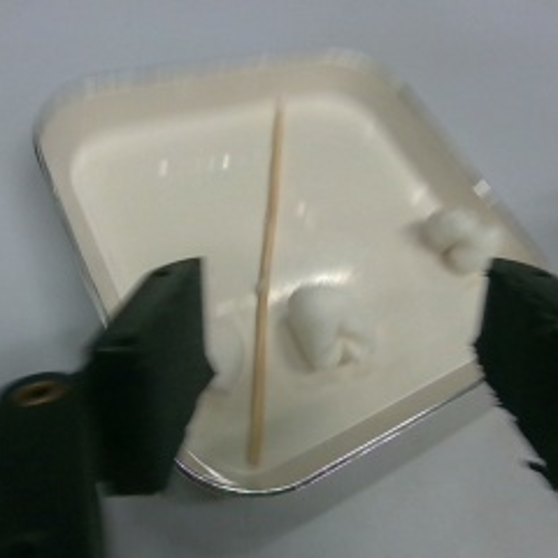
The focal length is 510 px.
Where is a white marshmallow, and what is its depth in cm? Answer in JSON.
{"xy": [328, 326], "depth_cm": 15.5}
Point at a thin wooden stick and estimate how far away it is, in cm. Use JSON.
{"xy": [259, 401], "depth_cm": 15.3}
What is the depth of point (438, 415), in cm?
16.7
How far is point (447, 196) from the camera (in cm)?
21.2
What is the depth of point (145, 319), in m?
0.08
